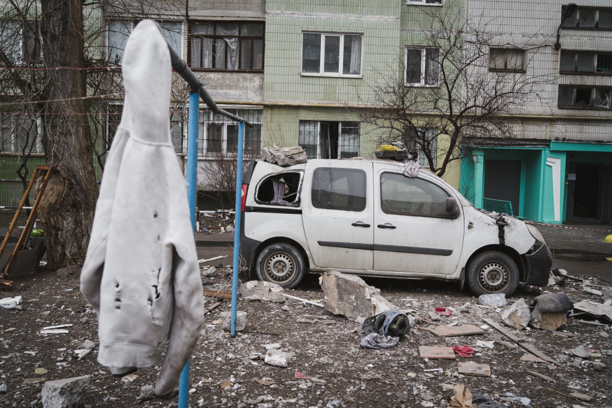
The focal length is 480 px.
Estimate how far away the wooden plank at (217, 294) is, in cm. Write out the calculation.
Edge pixels: (203, 292), (231, 295)
Real size ≈ 39.0 cm
Apparent size = √((231 − 203)² + (295 − 292)²) = 28 px
Depth = focal length × real size ÷ apparent size = 480 × 39.0 ÷ 28 = 668.6 cm
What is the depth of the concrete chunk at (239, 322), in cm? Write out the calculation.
Edge pixels: (221, 320), (247, 320)
Real size ≈ 28.0 cm
Apparent size = 247 − 221 = 26 px
Depth = focal length × real size ÷ apparent size = 480 × 28.0 ÷ 26 = 516.9 cm
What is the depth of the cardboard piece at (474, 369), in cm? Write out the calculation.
Edge pixels: (457, 367), (490, 370)
Real size ≈ 31.0 cm
Apparent size = √((490 − 457)² + (370 − 367)²) = 33 px
Depth = focal length × real size ÷ apparent size = 480 × 31.0 ÷ 33 = 450.9 cm
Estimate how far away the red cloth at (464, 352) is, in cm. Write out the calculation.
Edge pixels: (453, 351), (474, 351)
Real size ≈ 21.7 cm
Apparent size = 474 − 453 = 21 px
Depth = focal length × real size ÷ apparent size = 480 × 21.7 ÷ 21 = 496.0 cm
